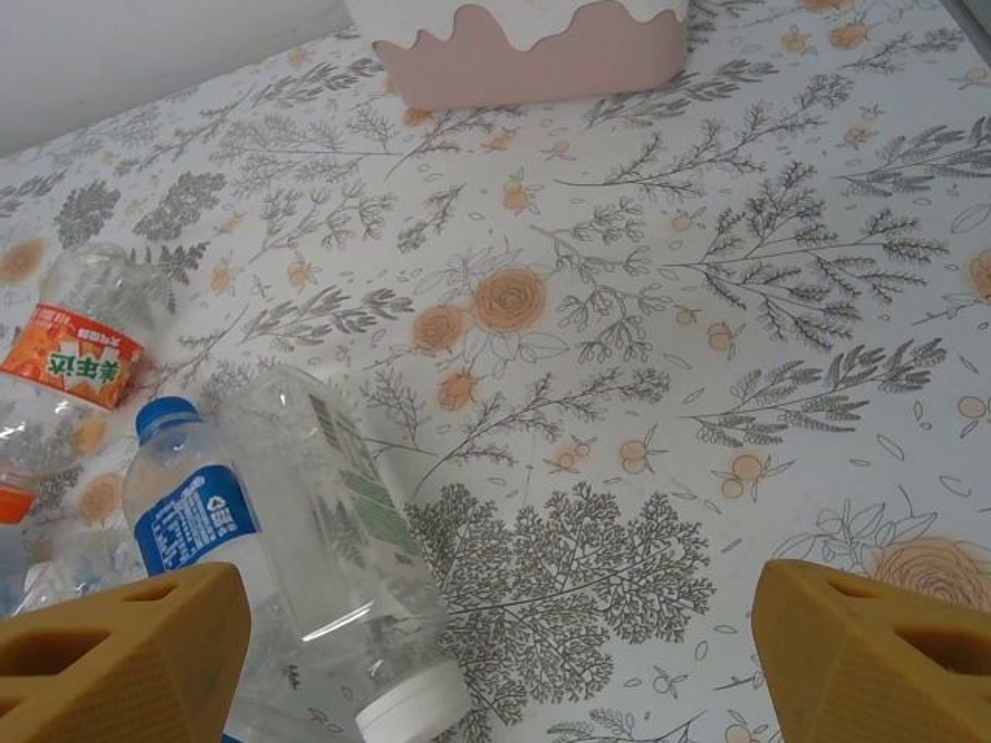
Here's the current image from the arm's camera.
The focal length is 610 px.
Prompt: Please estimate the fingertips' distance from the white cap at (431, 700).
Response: 5.7 in

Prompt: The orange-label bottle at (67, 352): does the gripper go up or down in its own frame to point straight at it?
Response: down

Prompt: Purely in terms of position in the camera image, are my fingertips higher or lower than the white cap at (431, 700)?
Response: higher

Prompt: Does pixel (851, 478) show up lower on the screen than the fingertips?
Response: no

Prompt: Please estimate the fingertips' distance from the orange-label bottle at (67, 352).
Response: 12.9 in

